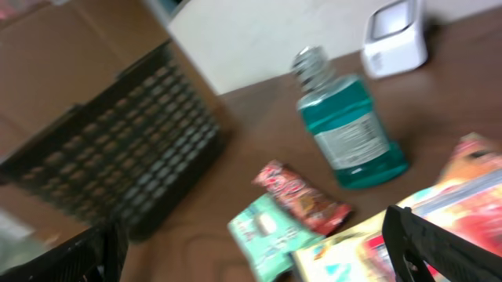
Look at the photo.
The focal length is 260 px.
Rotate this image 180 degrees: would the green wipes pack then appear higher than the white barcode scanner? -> Yes
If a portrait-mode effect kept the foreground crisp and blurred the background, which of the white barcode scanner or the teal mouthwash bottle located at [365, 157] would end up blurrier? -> The white barcode scanner
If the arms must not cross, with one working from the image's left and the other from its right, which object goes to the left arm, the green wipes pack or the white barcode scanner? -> The green wipes pack
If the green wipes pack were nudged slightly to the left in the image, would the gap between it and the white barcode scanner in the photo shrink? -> No
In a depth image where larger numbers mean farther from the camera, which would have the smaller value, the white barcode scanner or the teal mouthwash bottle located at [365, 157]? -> The teal mouthwash bottle
